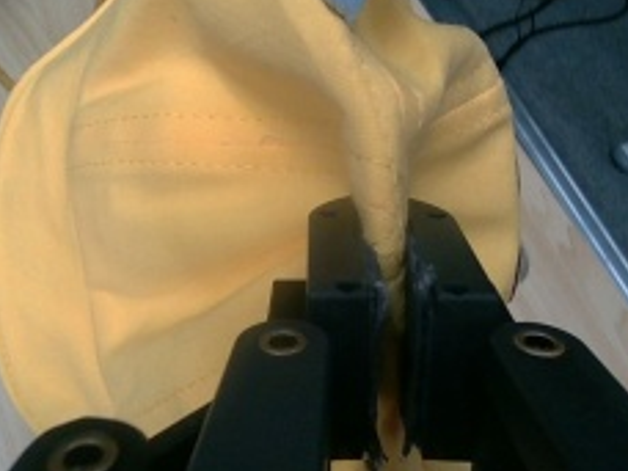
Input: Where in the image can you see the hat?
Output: (202, 169)
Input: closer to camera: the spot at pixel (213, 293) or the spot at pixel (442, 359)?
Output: The spot at pixel (442, 359).
